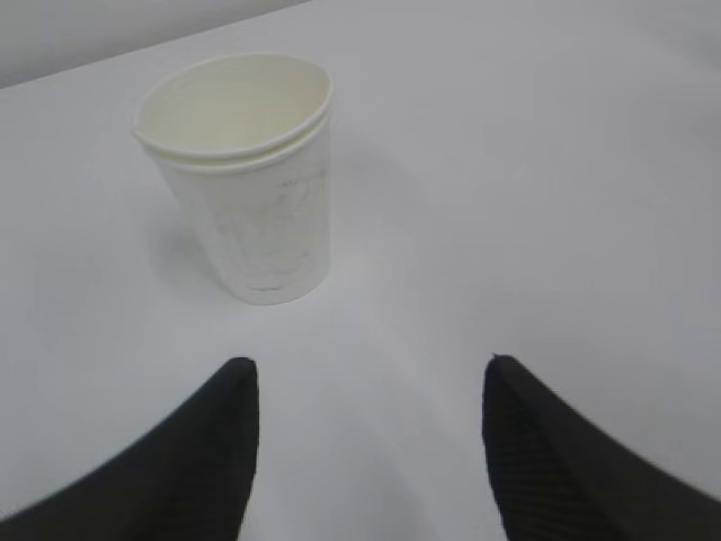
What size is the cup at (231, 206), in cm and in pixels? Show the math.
Physical span ≈ 9.9 cm
Endpoints: (230, 289), (233, 55)
Span in the image = √((233 - 230)² + (289 - 55)²) = 234 px
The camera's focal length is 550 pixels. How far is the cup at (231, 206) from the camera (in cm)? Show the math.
Distance = focal length · physical span / span in the image = 550 · 9.9 / 234 = 23.3 cm
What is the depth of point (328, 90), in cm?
20.4
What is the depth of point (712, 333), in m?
0.226
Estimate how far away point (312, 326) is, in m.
0.240
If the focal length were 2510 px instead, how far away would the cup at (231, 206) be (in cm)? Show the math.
Distance = focal length · physical span / span in the image = 2510 · 9.9 / 234 = 106.2 cm
